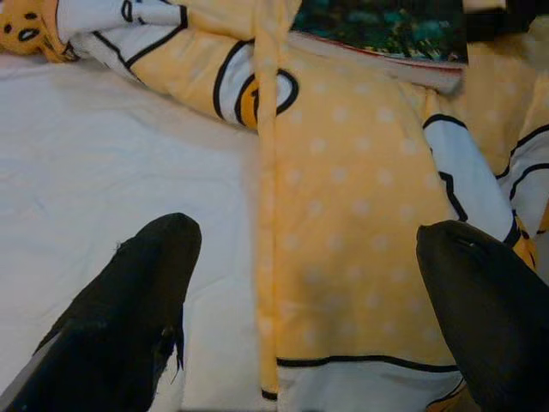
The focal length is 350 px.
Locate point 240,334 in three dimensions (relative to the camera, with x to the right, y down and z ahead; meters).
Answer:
(-0.029, 0.096, 0.272)

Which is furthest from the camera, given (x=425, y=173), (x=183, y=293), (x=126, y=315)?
(x=425, y=173)

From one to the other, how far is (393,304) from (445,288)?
0.188 meters

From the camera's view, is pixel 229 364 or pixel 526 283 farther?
pixel 229 364

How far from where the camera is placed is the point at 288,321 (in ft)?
0.836

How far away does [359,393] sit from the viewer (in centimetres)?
28.1

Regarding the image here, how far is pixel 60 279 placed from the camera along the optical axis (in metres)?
0.306

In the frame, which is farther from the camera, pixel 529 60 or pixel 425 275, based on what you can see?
pixel 529 60

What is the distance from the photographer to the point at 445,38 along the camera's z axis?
304 mm

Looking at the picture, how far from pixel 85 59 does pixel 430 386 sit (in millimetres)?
514

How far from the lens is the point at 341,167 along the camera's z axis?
10.06 inches

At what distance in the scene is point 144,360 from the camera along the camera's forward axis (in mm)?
69

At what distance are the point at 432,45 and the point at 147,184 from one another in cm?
28.2

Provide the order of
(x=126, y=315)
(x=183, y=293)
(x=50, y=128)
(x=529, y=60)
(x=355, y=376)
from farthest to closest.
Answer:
(x=50, y=128) → (x=529, y=60) → (x=355, y=376) → (x=183, y=293) → (x=126, y=315)

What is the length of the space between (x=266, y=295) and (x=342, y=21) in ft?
0.783

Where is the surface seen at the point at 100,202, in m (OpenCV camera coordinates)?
(-0.168, -0.005, 0.334)

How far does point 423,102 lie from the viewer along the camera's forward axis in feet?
0.958

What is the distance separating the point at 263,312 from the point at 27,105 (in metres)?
0.387

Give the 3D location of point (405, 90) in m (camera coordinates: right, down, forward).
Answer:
(0.104, -0.097, 0.290)

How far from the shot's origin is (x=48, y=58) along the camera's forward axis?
17.59 inches

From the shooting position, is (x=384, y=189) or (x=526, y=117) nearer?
(x=384, y=189)

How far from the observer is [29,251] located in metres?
0.324
